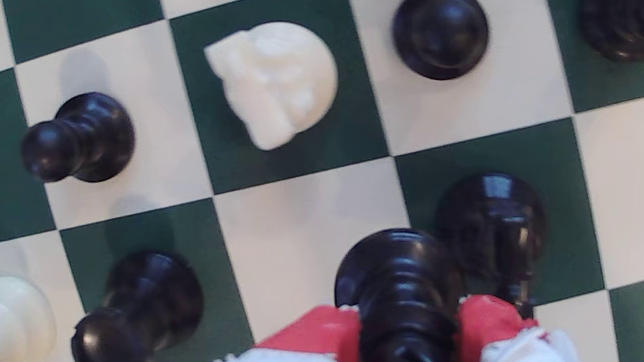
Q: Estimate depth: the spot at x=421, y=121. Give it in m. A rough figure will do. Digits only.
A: 0.17
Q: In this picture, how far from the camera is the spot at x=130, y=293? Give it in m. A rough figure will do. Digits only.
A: 0.16
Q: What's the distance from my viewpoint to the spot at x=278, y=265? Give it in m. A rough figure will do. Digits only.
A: 0.17
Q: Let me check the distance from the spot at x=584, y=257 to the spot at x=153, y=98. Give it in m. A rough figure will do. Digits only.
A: 0.09
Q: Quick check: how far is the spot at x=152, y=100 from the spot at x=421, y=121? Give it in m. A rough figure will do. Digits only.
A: 0.05
